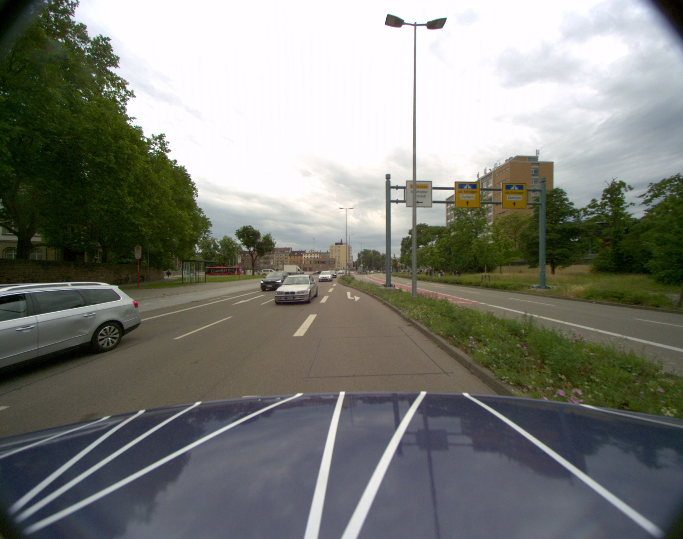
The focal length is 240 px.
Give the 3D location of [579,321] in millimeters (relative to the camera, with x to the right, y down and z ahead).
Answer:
(7698, 1605, 7792)

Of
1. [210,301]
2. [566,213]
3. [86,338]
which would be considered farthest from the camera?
[566,213]

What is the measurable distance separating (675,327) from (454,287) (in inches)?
687

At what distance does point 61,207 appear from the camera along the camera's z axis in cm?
1864

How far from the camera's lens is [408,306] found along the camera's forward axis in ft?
32.0

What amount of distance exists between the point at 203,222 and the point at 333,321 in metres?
35.6

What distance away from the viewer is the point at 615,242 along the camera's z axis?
26949 millimetres

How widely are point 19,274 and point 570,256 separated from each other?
47.5m

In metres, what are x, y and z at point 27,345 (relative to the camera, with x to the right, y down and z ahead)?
(-5.00, 1.17, 3.80)

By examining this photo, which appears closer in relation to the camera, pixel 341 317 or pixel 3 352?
pixel 3 352

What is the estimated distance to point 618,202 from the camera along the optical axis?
87.4 ft

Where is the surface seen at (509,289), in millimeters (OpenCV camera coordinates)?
(12956, 1363, 18618)

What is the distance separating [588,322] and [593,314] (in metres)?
2.28

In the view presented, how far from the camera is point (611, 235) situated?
2710 cm

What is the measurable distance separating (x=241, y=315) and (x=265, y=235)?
4678 cm

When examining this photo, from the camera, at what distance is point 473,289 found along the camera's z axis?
877 inches

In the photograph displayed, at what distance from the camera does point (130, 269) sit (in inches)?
1139

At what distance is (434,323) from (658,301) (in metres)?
11.4

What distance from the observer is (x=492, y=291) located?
20129 millimetres

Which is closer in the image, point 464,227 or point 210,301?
point 210,301

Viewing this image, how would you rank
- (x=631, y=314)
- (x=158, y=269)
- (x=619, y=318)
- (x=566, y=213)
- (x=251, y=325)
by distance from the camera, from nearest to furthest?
1. (x=251, y=325)
2. (x=619, y=318)
3. (x=631, y=314)
4. (x=566, y=213)
5. (x=158, y=269)

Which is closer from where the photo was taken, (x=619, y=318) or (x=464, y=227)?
(x=619, y=318)

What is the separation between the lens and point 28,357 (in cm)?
382
